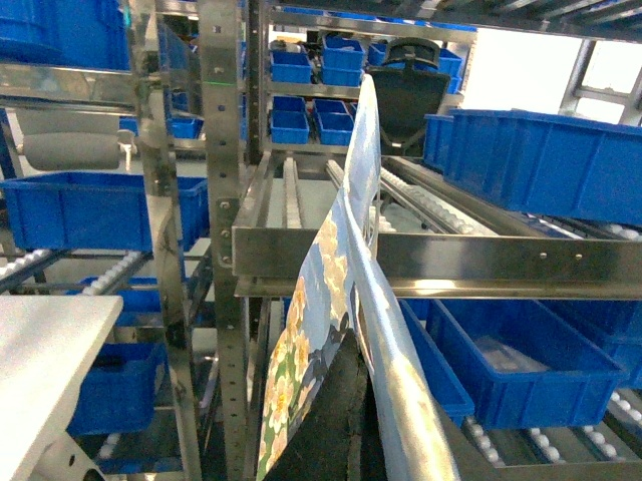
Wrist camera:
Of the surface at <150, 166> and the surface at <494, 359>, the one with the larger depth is the surface at <494, 359>.
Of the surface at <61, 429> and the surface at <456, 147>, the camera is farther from the surface at <456, 147>.
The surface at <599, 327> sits 100.4 cm from the camera.
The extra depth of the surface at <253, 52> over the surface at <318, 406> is 111.2 cm.
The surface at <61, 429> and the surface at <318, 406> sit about 57.6 cm from each other.
